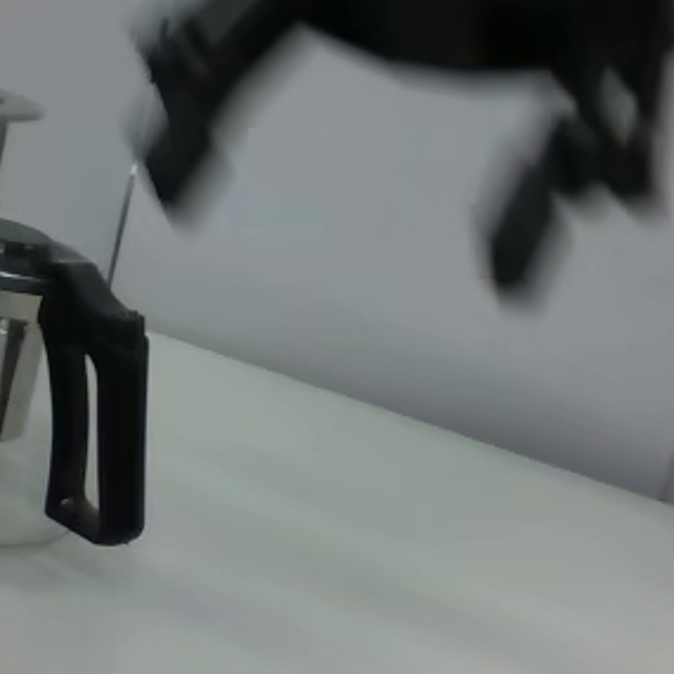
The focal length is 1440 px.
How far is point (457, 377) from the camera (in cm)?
92.5
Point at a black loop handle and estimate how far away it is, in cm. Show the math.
Position in the image: (86, 322)
Edges: (94, 266), (94, 542)
Size in the image = 542 - 266 = 276 px
True size ~ 10.8 cm
Distance = focal length * true size / size in the image = 1440 * 10.8 / 276 = 56.3 cm
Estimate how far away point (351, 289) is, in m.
0.941
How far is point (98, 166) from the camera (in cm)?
93.9
